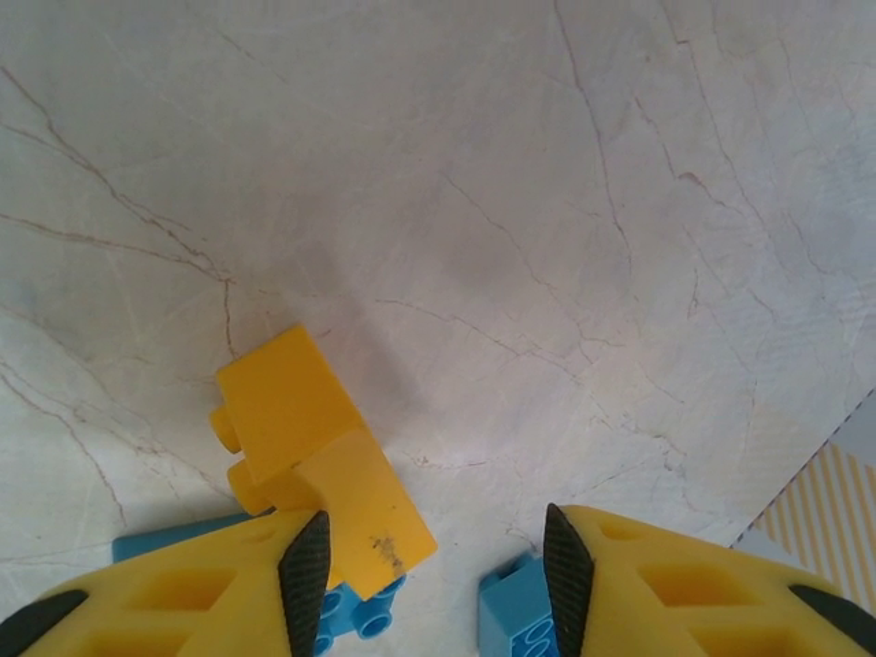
The lateral offset of the blue lego near (515, 622) from the gripper fingertips is 30 millimetres right.
The lateral offset of the yellow lego near (311, 452) from the gripper fingertips is 19 millimetres left.
For the fingertips to be even with the blue lego near (515, 622), the arm must advance 57 millimetres.
In the gripper's camera frame, the direction toward the blue lego near (515, 622) is down.
Viewed through the wrist-mounted camera, the yellow lego near (311, 452) is displaced vertically from the gripper's boresight by 19 millimetres up.
